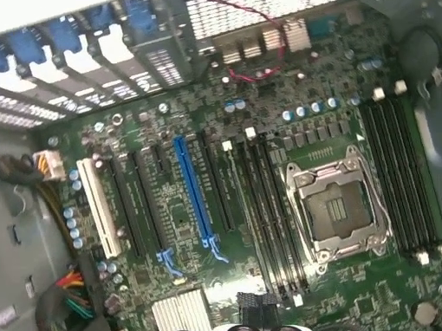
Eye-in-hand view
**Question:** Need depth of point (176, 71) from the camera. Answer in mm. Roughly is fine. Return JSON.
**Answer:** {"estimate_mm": 261}

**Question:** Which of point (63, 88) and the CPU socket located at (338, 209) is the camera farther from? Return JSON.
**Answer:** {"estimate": "CPU socket located at (338, 209)"}

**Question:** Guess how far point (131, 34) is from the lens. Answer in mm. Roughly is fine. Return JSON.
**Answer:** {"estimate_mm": 194}

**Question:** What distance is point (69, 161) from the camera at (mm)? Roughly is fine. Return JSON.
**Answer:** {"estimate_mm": 307}

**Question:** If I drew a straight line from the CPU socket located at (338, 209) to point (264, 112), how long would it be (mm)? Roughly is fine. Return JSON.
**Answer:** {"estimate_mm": 108}

